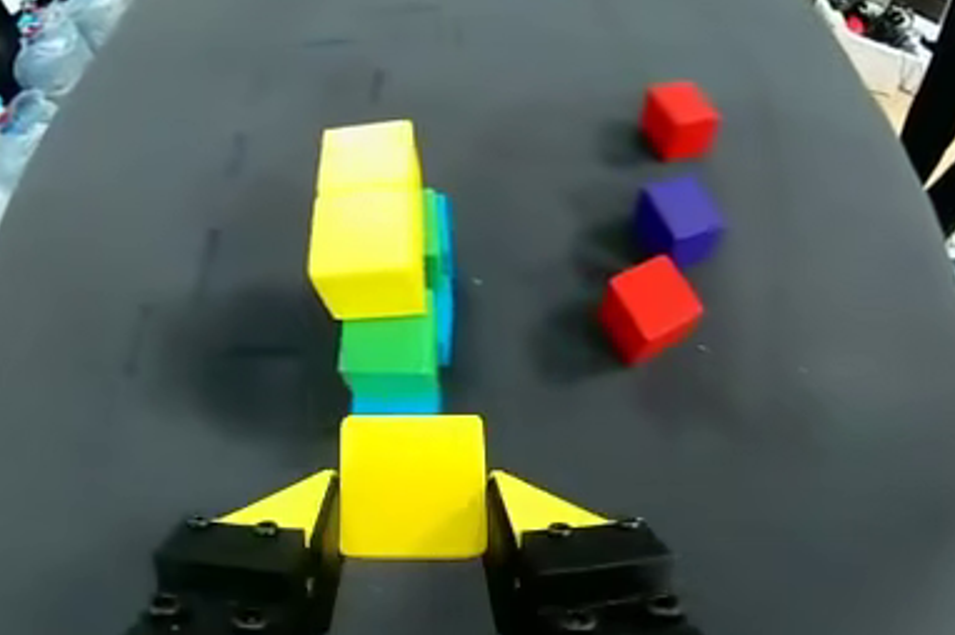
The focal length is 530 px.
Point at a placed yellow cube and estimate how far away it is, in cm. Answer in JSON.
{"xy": [363, 156], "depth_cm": 17.1}
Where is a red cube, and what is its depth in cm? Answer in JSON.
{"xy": [651, 311], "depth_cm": 19.4}
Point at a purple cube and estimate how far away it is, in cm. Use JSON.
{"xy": [678, 218], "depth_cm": 21.1}
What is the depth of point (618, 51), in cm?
31.4
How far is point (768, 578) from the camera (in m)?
0.157
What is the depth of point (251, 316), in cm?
25.0
